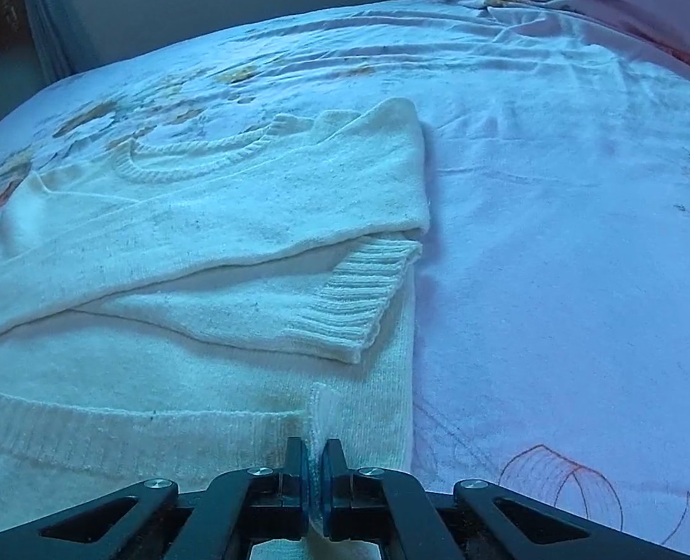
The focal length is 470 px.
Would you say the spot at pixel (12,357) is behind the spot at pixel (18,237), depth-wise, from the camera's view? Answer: No
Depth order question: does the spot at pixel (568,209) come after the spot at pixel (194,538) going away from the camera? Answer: Yes
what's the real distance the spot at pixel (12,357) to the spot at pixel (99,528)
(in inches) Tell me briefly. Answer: Estimated: 8.6 inches.
